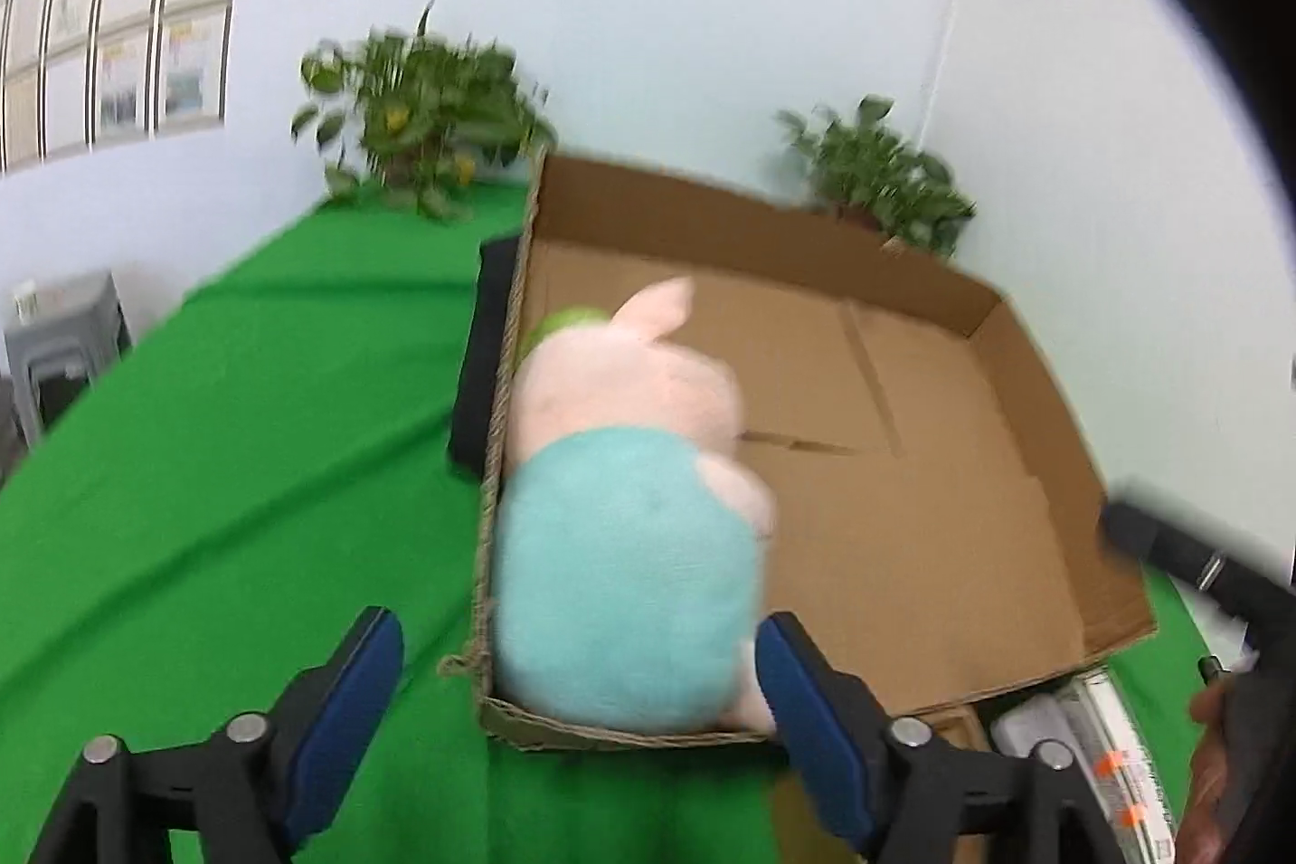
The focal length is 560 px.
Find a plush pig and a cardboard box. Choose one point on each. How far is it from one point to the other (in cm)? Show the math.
Plush pig: at (635, 531), depth ≈ 16.0 cm
Cardboard box: at (912, 437), depth ≈ 35.5 cm
Offset in the image plane ≈ 23.2 cm
Depth offset = 35.5 − 16.0 = 19.5 cm
Distance = √(offset in the image plane² + depth offset²) = √(23.2² + 19.5²) = 30.3 cm
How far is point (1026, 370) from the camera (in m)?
0.368
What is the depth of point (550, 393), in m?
0.206
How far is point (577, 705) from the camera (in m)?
0.153
